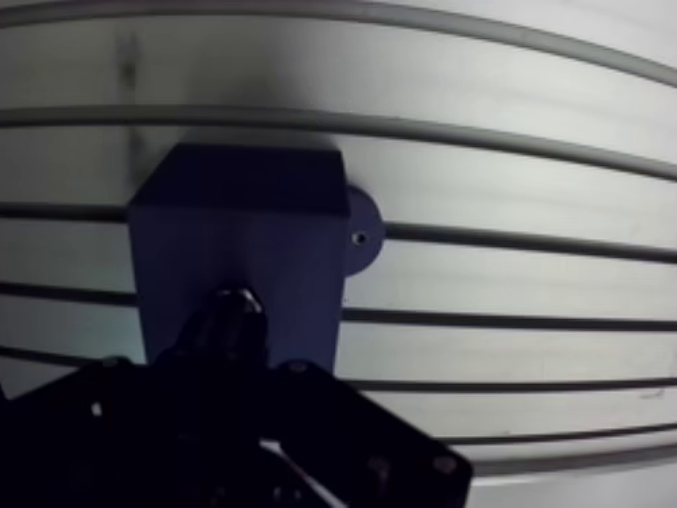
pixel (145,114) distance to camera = 22 cm
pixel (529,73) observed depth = 21 cm
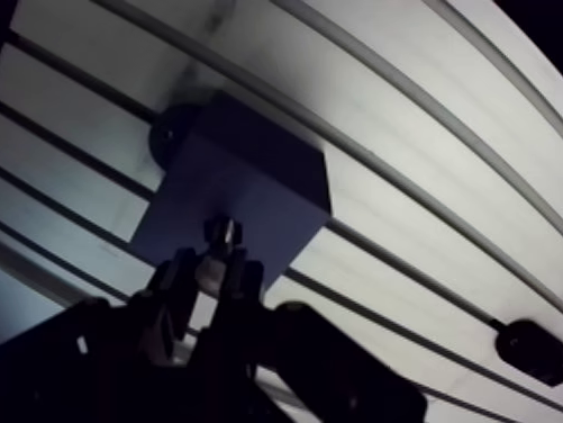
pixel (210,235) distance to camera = 20 cm
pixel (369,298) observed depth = 32 cm
